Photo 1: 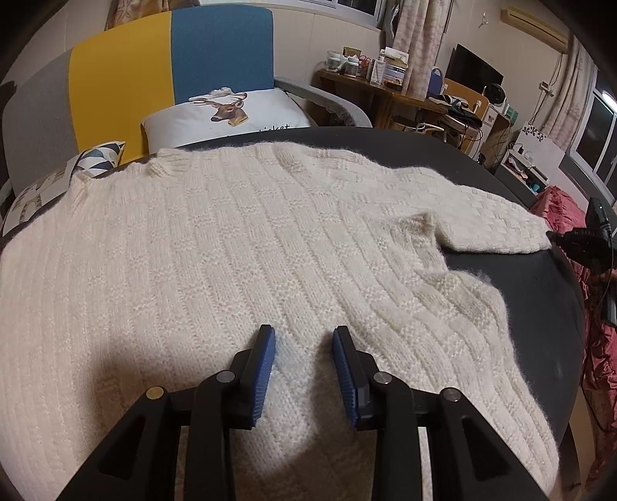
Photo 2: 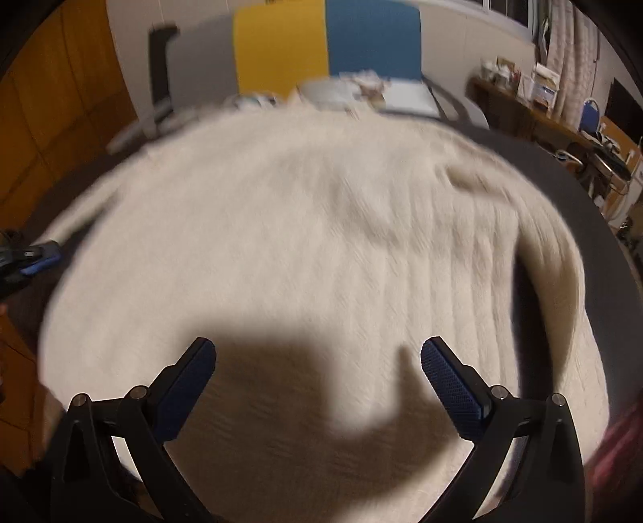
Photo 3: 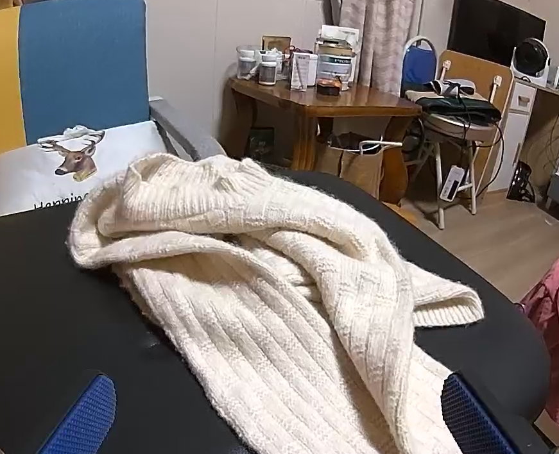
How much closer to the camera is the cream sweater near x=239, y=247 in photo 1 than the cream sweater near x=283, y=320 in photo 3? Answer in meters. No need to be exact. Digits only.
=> 0.18
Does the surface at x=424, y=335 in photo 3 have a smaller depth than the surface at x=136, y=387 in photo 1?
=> nope
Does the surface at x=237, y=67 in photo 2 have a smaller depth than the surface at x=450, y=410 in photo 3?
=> nope
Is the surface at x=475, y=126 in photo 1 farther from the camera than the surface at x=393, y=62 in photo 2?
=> yep
